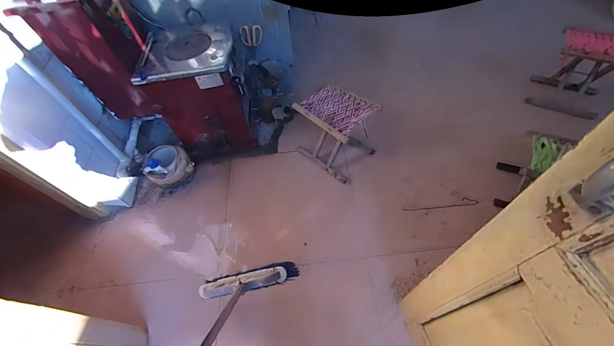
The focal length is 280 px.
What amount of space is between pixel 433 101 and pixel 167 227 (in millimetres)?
1638

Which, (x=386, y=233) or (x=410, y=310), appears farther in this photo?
(x=386, y=233)

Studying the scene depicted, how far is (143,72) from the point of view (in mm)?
1169

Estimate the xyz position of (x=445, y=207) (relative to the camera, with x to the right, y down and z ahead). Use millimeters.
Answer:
(634, 158, 1272)

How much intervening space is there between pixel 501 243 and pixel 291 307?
89.9cm

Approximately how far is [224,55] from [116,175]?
2.576 feet

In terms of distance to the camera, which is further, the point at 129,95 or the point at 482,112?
the point at 482,112

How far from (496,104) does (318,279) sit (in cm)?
161.8

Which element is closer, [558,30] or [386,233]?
[386,233]

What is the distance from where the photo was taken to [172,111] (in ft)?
4.45

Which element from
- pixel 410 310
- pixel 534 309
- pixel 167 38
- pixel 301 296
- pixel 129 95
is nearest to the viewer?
pixel 534 309

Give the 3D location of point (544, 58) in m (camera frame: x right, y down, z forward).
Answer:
(1.341, -0.644, 1.567)

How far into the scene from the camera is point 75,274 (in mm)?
1247

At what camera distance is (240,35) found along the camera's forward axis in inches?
56.93

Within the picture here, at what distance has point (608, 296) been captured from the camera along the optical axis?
0.937ft

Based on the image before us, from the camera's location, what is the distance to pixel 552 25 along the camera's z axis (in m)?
1.47

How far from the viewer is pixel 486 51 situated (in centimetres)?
169.3

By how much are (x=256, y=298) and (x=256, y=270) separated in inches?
9.46

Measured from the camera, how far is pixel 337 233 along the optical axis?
1.24 meters

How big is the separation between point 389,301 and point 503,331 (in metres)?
0.62

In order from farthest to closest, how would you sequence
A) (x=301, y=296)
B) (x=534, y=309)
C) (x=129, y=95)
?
(x=129, y=95)
(x=301, y=296)
(x=534, y=309)

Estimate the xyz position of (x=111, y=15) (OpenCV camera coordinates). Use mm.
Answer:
(-769, -620, 1094)

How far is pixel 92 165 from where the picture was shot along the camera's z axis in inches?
47.39
